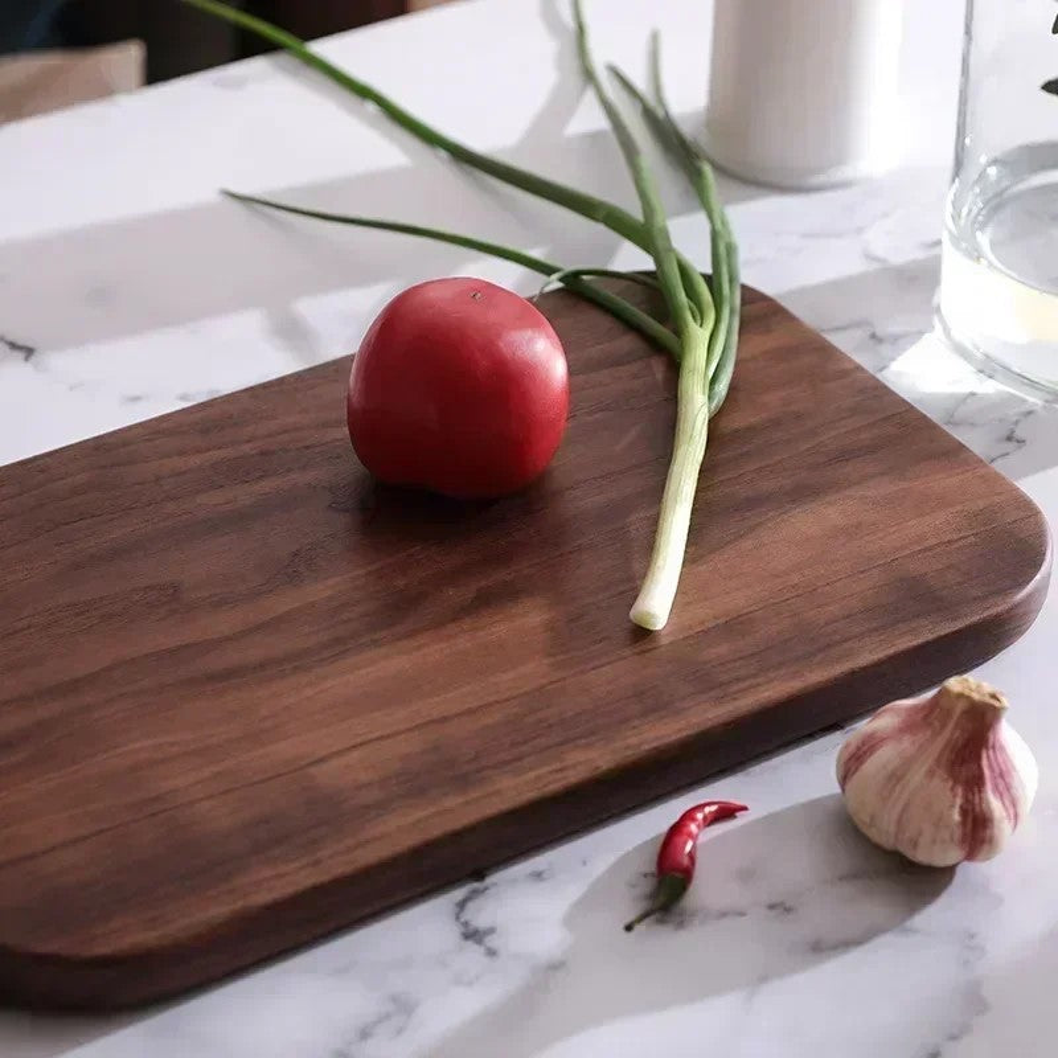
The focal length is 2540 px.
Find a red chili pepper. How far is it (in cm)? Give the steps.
Pixel: (683, 854)
Endpoints: (630, 931), (714, 802)
Size in pixels = sqrt((714 - 630)^2 + (931 - 802)^2) = 154 px
Actual size: about 4.3 cm
Distance from the camera = focal length * actual size / size in pixels = 2540 * 4.3 / 154 = 70.9 cm
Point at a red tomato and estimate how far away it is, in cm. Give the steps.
Pixel: (459, 390)
Endpoints: (351, 430), (562, 353)
Size in pixels = sqrt((562 - 351)^2 + (430 - 353)^2) = 225 px
Actual size: about 7.1 cm
Distance from the camera = focal length * actual size / size in pixels = 2540 * 7.1 / 225 = 80.2 cm
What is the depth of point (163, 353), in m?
0.935
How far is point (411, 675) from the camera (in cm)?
74.9
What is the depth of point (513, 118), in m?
1.089
